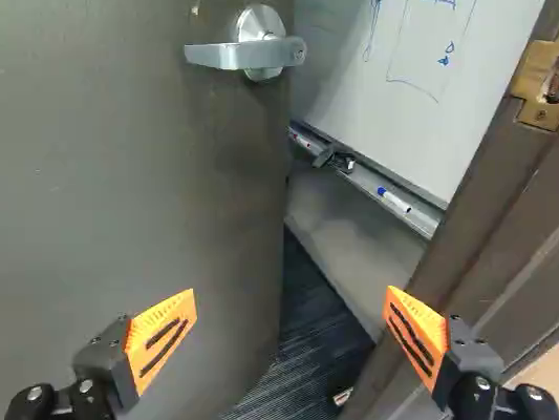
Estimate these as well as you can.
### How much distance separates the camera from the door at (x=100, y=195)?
28.9 centimeters

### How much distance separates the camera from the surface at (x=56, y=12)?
21.7 centimeters

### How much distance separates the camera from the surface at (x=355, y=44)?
77.3 centimeters

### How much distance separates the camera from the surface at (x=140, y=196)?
32.1 centimeters

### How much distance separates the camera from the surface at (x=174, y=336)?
15.3 centimeters

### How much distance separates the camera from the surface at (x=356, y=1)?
74.0 centimeters

